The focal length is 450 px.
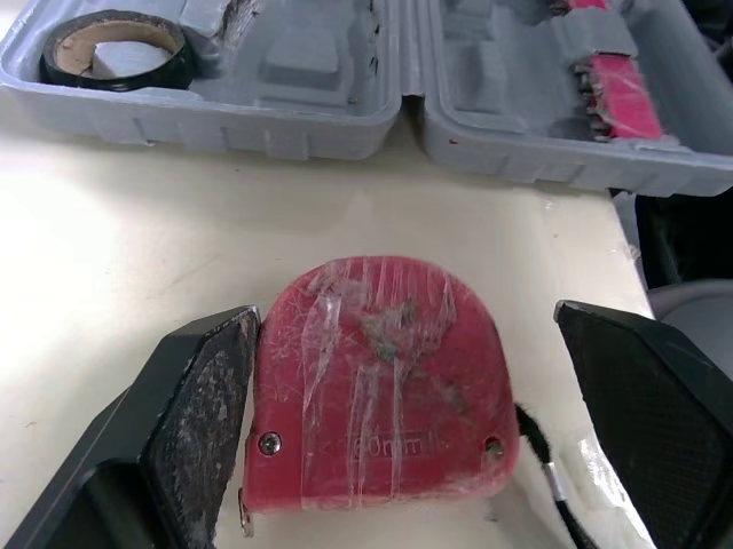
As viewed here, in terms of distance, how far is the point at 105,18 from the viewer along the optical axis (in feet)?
0.457

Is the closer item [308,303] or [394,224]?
[308,303]

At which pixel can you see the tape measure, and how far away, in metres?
(378, 378), 0.092 metres

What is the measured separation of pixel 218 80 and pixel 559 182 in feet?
0.385

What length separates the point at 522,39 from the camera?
183mm

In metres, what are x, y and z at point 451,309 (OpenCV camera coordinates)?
(0.018, 0.007, 0.101)

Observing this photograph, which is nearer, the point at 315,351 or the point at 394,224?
the point at 315,351

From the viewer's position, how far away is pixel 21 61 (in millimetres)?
124

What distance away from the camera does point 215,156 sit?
13.3 cm

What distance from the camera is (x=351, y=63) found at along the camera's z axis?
152mm

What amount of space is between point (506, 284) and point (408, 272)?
0.038m

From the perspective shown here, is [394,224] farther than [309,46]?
No

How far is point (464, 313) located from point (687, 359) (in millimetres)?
43

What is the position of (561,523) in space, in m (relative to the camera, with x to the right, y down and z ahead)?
(0.043, 0.055, 0.100)

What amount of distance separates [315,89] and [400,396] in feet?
0.343

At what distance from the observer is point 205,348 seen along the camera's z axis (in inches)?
2.93

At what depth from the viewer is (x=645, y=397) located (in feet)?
0.236

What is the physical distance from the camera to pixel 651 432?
0.231 feet
